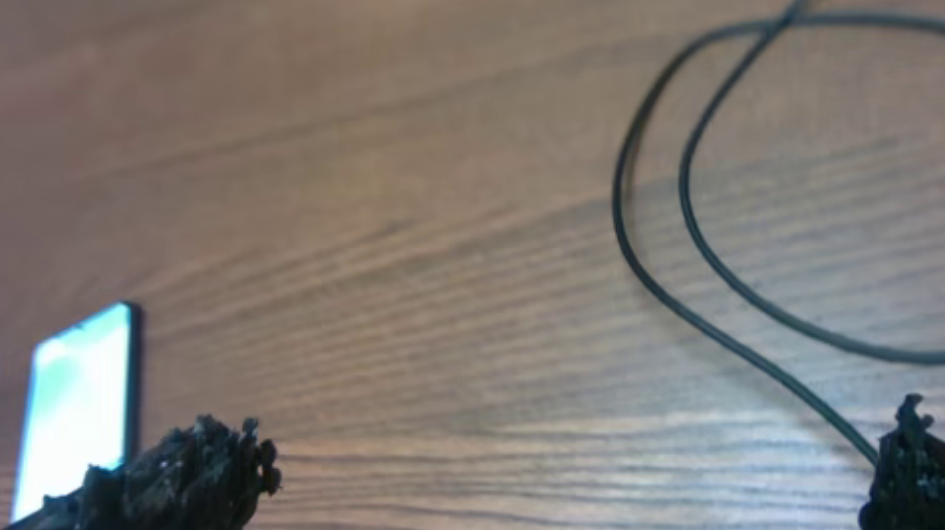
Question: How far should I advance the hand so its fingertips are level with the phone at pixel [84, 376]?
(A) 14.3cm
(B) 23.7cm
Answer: (B)

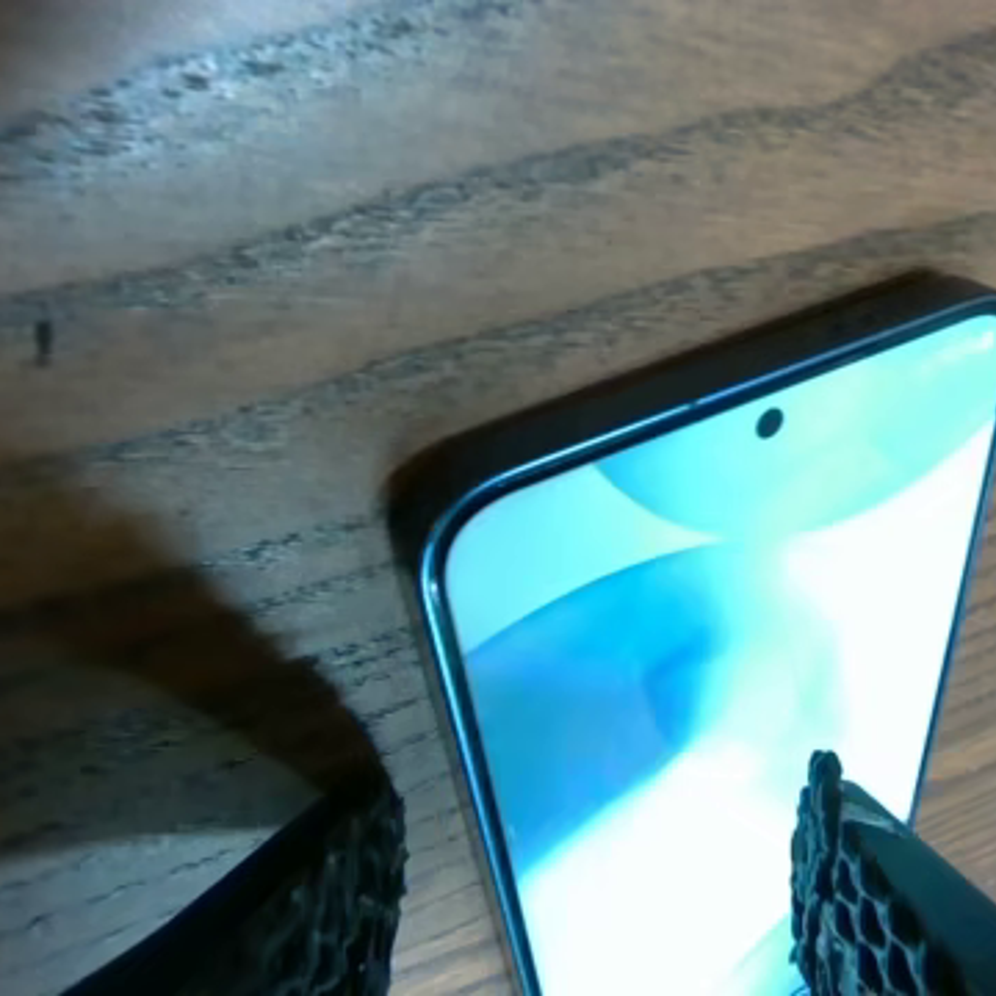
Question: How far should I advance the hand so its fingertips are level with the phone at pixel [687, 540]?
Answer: 1.2cm.

